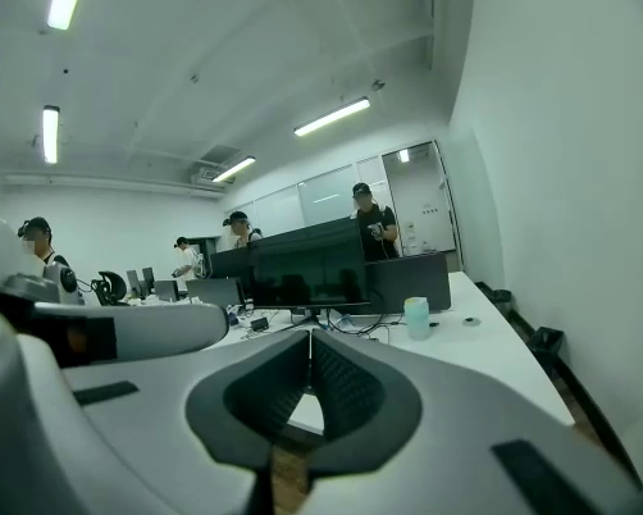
Query: If I'm looking through this camera, how far away is the spot at pixel (x=375, y=63) (feet)?
Result: Looks like 6.6 ft.
Query: Tell me how far into the scene the spot at pixel (x=450, y=85) sits, measured from the camera. (Unit: feet)
Result: I'd say 6.1 ft.
Query: Could you check which is nearer to the camera, the spot at pixel (x=463, y=201) or the spot at pixel (x=372, y=154)?
Result: The spot at pixel (x=463, y=201), it seems.
Query: How much distance separates the camera from the spot at pixel (x=156, y=174) (feet)?
Result: Depth: 10.2 ft.
Query: Could you figure out which of the spot at pixel (x=267, y=132) and the spot at pixel (x=360, y=317) is farther away?
Result: The spot at pixel (x=267, y=132) is farther.
Query: Please compute the straight-line distance between the spot at pixel (x=267, y=132) and the spot at pixel (x=375, y=63). (Unit: feet)
Result: Around 7.8 ft, point to point.
